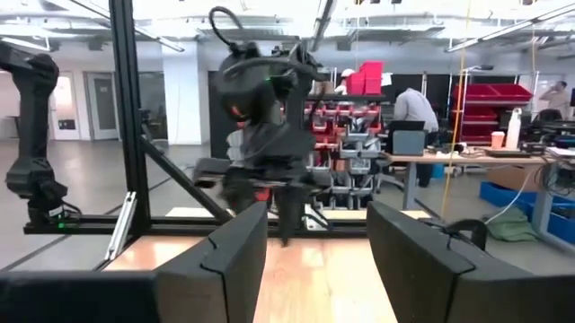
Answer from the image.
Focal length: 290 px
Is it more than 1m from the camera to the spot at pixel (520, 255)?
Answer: yes
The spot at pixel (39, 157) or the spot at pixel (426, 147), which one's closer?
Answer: the spot at pixel (39, 157)
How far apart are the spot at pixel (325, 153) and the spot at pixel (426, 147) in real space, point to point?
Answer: about 0.86m
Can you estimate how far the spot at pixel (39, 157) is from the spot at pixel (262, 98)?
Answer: about 0.68m
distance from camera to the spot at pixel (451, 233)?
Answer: about 0.66m
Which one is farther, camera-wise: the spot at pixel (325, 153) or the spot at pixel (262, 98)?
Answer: the spot at pixel (325, 153)
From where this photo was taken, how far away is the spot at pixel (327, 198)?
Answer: about 2.36m
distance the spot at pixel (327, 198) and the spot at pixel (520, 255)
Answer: about 1.56m
